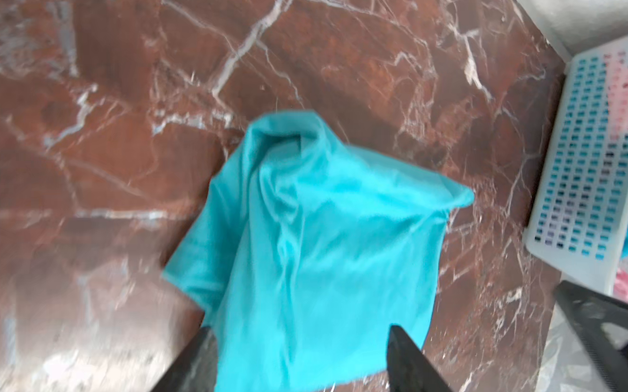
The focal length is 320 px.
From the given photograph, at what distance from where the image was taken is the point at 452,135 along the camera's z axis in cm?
33.1

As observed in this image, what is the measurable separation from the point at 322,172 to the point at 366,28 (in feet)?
0.41

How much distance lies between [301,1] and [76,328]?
0.722ft

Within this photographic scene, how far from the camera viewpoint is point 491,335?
18.61 inches

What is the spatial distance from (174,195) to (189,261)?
36 millimetres

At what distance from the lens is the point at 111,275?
6.64 inches

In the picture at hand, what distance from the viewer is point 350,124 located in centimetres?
24.6

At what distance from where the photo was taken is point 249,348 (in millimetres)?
176

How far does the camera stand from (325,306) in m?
0.21

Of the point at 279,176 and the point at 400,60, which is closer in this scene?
the point at 279,176

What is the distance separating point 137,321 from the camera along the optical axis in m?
0.18

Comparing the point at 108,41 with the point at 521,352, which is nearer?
the point at 108,41

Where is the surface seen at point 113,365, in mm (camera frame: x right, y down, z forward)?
(-111, 87, 179)

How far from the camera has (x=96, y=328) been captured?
0.17 metres

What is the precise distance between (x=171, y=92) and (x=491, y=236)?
1.339ft

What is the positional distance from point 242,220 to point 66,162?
3.58 inches

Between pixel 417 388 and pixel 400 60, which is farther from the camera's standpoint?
pixel 400 60

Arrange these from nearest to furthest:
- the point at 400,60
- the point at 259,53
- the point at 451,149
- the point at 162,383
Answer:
the point at 162,383, the point at 259,53, the point at 400,60, the point at 451,149

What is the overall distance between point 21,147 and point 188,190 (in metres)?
0.08

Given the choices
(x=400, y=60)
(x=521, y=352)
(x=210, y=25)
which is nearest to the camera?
(x=210, y=25)

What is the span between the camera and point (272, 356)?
0.597 feet

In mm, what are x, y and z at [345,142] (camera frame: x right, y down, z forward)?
(24, -40, 246)

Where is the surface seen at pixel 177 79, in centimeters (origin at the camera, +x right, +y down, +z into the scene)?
(-7.6, -6.1, 16.6)
